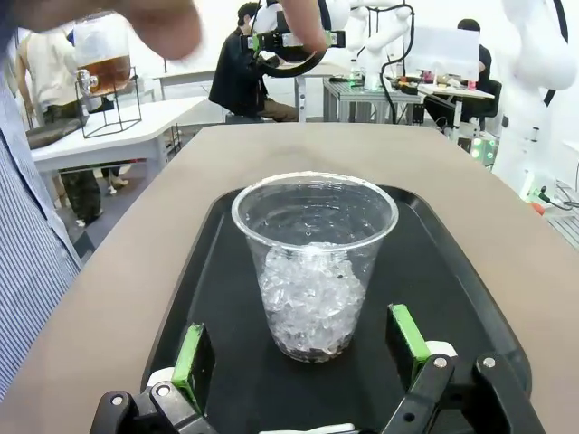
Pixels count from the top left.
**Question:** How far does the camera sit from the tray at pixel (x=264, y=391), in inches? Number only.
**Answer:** 7.7

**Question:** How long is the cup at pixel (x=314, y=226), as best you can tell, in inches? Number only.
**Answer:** 4.4

